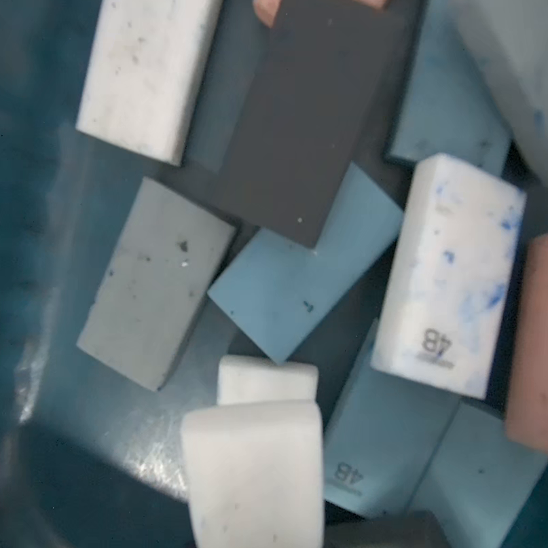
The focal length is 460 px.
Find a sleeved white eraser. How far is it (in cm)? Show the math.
Location: (251, 449)
Endpoints: (192, 527), (323, 522)
Size in pixels = √((323 − 192)² + (527 − 522)²) = 131 px
Physical size ≈ 2.3 cm
Distance = focal length × physical size / size in pixels = 460 × 2.3 / 131 = 8.1 cm
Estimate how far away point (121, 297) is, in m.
0.11
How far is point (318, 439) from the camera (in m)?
0.08
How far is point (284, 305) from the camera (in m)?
0.11
